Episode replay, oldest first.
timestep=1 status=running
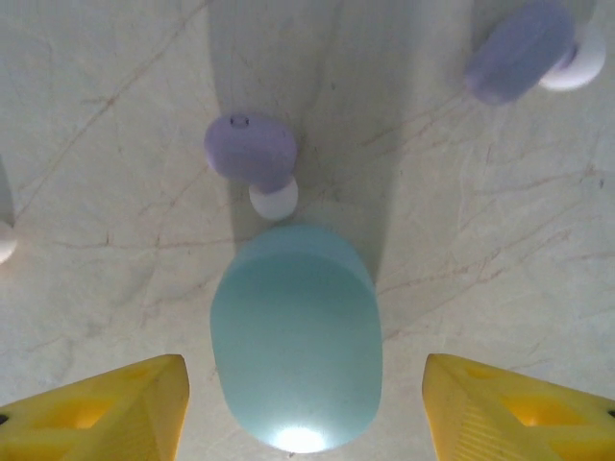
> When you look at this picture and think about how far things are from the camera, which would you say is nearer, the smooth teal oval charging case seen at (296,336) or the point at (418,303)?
the smooth teal oval charging case seen at (296,336)
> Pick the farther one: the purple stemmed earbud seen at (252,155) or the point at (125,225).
the point at (125,225)
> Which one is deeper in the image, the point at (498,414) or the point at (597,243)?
the point at (597,243)
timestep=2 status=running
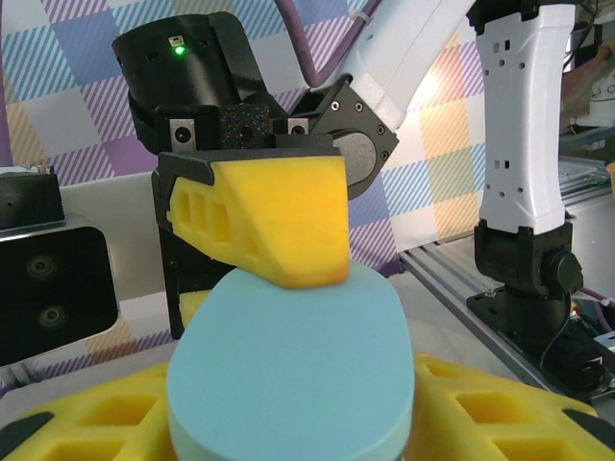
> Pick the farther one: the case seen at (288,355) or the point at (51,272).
the point at (51,272)
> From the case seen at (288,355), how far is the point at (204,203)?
around 2.0 inches
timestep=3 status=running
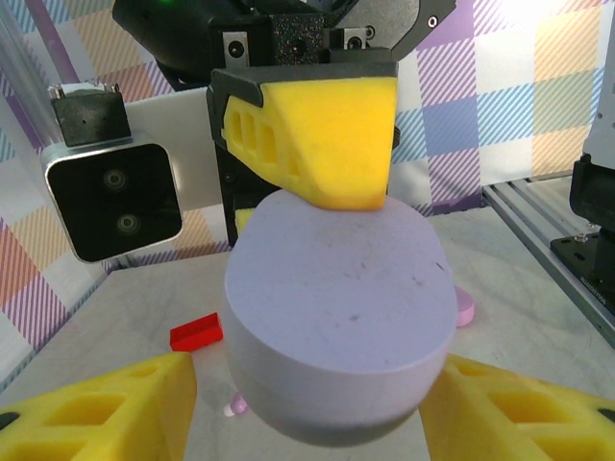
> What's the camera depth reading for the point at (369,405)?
around 2.4 inches
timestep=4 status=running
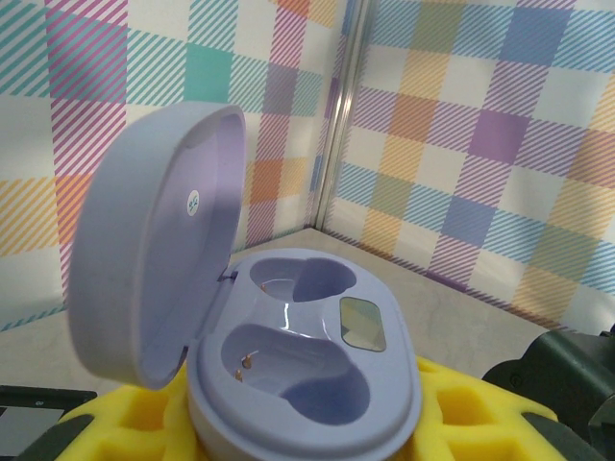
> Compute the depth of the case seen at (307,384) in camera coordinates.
around 2.7 inches
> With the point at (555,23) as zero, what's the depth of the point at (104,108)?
around -7.2 inches
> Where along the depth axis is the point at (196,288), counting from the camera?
around 3.4 inches
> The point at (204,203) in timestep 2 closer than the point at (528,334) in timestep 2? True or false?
true
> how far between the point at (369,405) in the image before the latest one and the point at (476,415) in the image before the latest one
around 0.8 inches
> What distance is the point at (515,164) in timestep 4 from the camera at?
around 28.1 inches
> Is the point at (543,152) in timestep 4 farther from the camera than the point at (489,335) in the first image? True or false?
true
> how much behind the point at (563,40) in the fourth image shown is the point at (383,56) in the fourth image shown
around 7.0 inches
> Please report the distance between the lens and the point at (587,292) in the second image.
around 18.4 inches
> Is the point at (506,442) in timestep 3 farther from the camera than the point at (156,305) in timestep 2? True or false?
false
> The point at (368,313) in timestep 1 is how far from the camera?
around 3.3 inches
